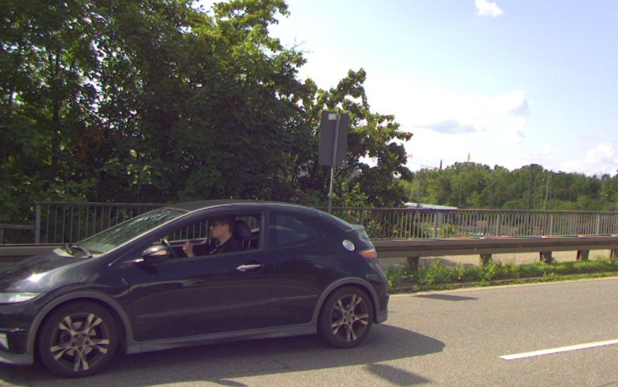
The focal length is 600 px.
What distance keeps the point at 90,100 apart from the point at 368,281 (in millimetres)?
10930

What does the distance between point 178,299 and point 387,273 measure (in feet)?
7.47

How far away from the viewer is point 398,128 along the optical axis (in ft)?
58.0

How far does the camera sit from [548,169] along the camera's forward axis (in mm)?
50410

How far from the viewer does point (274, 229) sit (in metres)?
6.34

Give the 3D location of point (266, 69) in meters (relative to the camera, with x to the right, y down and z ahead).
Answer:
(-0.96, -2.63, 13.30)

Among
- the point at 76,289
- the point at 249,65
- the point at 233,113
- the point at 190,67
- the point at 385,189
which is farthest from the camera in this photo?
the point at 385,189

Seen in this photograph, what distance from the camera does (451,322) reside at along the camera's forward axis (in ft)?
24.6

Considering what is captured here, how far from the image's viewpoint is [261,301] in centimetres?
565

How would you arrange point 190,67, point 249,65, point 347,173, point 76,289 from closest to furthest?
point 76,289
point 249,65
point 190,67
point 347,173

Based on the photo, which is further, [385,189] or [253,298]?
[385,189]

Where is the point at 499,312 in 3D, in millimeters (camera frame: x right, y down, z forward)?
(2528, 1526, 8107)

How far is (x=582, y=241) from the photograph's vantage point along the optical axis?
1391 cm

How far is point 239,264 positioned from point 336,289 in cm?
100

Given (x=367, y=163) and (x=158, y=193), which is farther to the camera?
(x=367, y=163)

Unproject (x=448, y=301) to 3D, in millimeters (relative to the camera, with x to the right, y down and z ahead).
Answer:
(2063, 1538, 8996)

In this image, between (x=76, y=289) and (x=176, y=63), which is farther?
(x=176, y=63)

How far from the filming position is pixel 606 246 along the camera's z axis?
15.1 meters

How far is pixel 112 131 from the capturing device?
16258 millimetres

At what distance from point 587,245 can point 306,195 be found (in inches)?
308

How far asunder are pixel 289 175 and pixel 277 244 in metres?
12.4

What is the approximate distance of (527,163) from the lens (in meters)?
34.4

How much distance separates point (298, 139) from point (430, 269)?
4.56 m
